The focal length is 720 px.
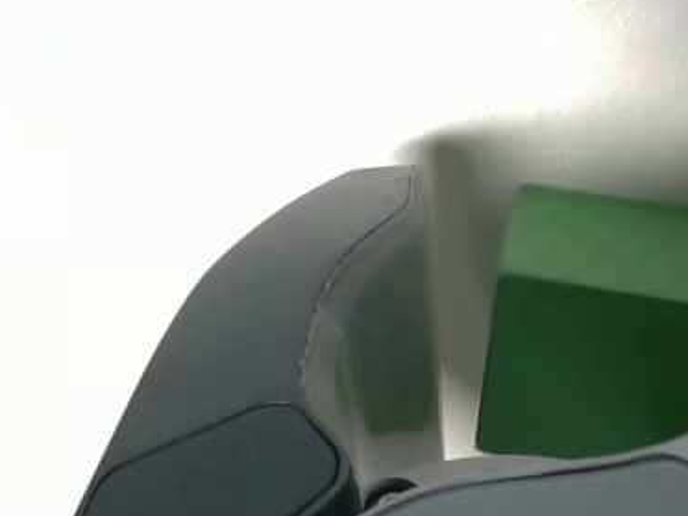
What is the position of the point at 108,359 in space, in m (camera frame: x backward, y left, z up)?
(-0.216, 0.067, -0.029)

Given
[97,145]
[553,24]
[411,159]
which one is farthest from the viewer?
[97,145]

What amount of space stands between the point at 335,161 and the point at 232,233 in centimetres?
3.5

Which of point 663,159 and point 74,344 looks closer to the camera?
point 663,159

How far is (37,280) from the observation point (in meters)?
0.210

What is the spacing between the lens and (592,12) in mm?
132

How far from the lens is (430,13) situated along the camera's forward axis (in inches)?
5.58

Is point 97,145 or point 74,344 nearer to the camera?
point 97,145

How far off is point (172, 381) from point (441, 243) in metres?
0.094

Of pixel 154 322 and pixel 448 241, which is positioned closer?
pixel 448 241

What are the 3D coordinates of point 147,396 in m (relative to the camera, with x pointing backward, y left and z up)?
(-0.081, 0.021, -0.015)

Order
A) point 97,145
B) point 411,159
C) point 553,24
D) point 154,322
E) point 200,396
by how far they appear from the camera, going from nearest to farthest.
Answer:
1. point 200,396
2. point 553,24
3. point 411,159
4. point 97,145
5. point 154,322

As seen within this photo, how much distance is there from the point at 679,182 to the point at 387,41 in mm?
66

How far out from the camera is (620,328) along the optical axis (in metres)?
0.109

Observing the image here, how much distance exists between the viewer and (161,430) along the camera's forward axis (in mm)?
77

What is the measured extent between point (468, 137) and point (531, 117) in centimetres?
1.4

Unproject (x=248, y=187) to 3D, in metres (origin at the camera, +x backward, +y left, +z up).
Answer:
(-0.174, 0.022, 0.017)

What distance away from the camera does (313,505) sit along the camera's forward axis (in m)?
0.067

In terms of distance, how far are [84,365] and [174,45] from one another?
0.104m

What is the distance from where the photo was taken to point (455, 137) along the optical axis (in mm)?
152

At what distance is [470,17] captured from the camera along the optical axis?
14.0 cm

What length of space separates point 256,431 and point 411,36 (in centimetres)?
9.7

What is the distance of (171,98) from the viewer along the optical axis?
0.170 meters
